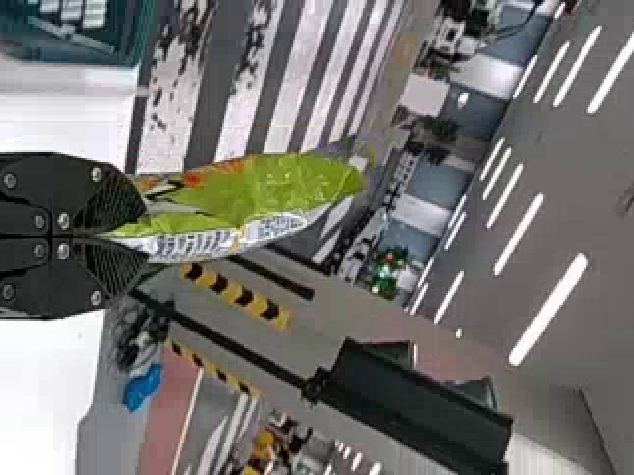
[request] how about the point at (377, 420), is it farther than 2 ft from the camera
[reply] Yes
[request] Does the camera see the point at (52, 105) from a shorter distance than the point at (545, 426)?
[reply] Yes
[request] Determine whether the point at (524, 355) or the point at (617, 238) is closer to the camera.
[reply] point at (617, 238)
